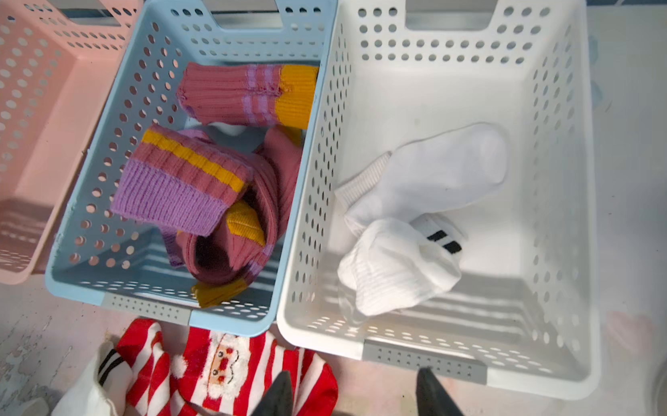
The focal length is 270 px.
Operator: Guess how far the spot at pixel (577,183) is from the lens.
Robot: About 7.6 in
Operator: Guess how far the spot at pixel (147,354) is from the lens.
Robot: About 11.2 in
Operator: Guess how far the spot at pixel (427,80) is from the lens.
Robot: About 12.6 in
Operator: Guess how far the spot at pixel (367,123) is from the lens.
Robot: About 12.6 in
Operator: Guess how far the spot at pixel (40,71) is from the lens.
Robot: About 15.4 in
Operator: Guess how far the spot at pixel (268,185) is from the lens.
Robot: About 10.5 in
